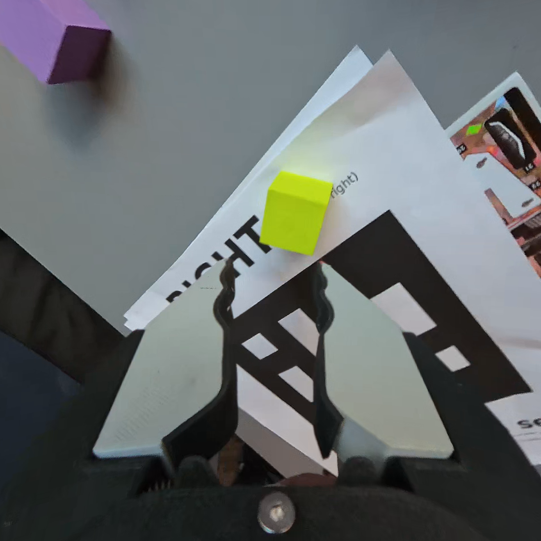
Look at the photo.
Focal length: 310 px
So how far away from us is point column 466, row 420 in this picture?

6.5 centimeters.

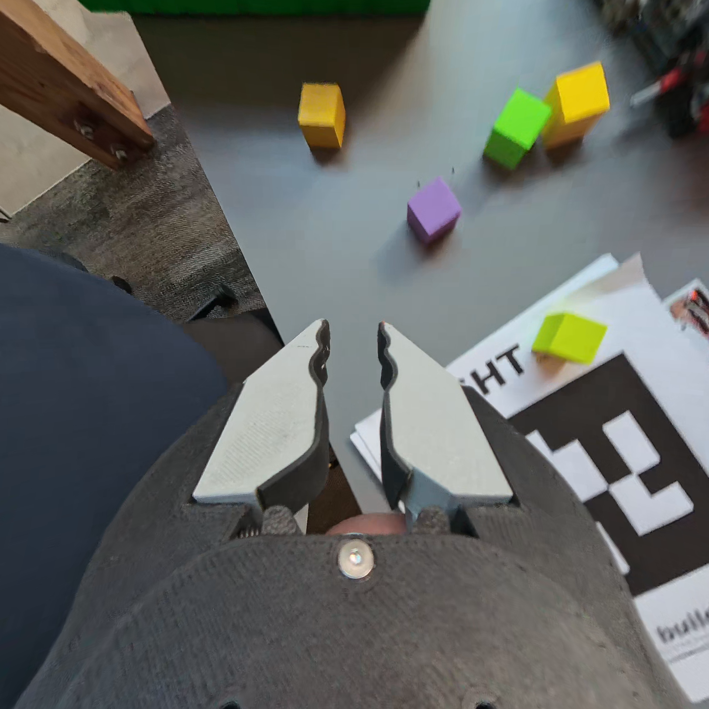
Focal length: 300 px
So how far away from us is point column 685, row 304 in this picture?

19.4 centimeters.

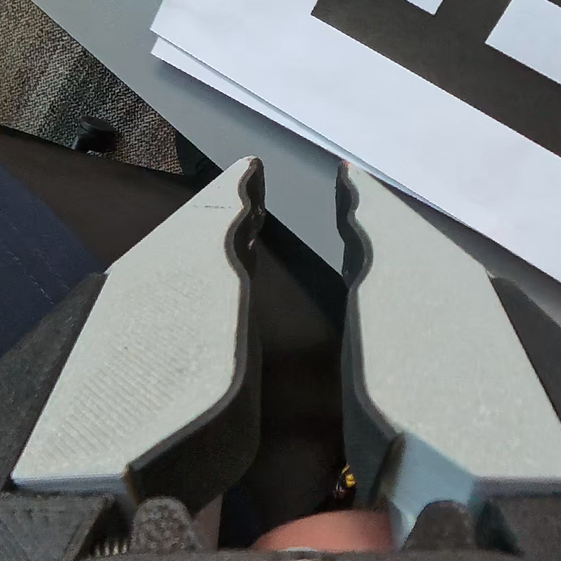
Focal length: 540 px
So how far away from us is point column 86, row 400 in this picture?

7.6 centimeters.

